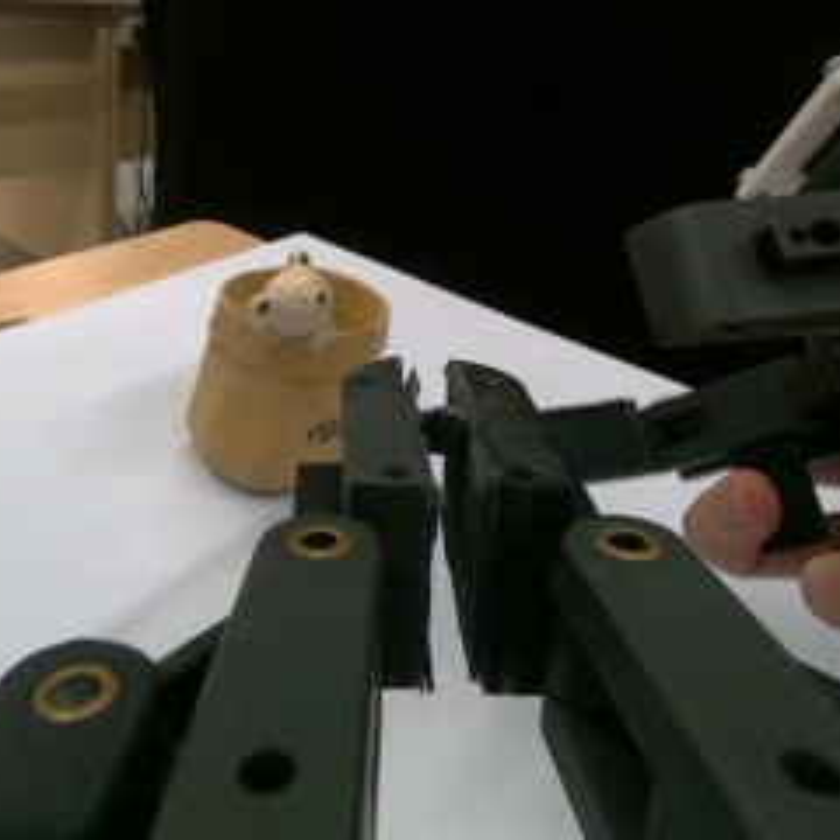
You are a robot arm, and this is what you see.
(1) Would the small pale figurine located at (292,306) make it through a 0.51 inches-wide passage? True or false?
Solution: false
